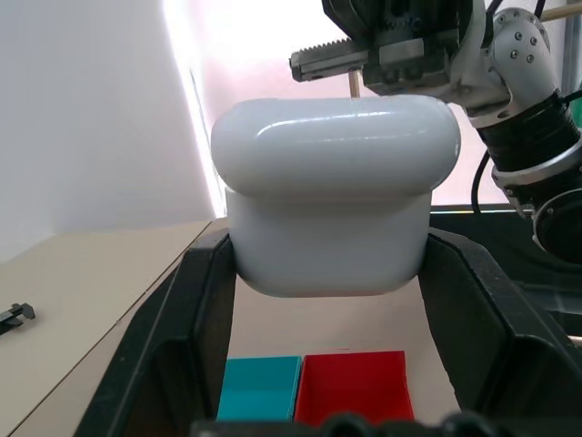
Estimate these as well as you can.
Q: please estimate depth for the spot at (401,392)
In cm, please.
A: About 24.0 cm.
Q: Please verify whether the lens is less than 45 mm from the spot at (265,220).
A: no
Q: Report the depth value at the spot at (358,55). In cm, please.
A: 16.5 cm.
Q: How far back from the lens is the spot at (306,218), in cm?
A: I'd say 8.4 cm.
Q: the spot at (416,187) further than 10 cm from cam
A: no
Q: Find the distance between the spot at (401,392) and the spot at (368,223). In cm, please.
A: Somewhere around 20.3 cm.
